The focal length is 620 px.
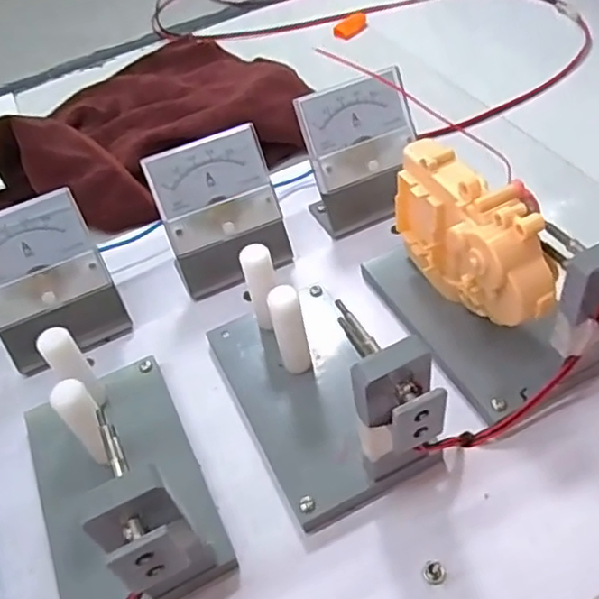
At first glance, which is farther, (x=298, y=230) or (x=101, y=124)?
(x=101, y=124)

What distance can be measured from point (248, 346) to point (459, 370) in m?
0.10

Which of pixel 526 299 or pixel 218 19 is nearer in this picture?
pixel 526 299

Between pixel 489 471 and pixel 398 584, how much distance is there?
63mm

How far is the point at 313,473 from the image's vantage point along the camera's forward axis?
26.6 cm

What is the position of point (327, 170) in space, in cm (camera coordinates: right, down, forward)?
(1.6, -7.4, 35.4)

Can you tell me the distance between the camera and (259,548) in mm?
258

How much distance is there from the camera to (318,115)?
13.90 inches

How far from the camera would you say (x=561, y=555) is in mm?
245

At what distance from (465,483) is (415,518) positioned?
0.03 m

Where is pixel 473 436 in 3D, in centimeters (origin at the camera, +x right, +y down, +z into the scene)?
(7.8, 6.2, 28.0)

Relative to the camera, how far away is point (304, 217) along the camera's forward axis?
39.4 centimetres

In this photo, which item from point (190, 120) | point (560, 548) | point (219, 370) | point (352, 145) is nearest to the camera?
point (560, 548)

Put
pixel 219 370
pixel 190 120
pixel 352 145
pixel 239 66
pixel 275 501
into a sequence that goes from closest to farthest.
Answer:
pixel 275 501 < pixel 219 370 < pixel 352 145 < pixel 190 120 < pixel 239 66

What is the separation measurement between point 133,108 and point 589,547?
19.76 inches

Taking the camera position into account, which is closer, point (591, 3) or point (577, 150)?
point (577, 150)

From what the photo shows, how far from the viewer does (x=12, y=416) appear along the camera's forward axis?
0.32 metres

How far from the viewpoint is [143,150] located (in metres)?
0.51

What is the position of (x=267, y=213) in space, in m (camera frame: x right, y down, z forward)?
(-0.018, -0.048, 0.347)

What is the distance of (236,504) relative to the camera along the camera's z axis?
0.27m

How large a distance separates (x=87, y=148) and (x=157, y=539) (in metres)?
0.42

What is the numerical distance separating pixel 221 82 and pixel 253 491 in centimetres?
43.1

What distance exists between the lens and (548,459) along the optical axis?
271mm
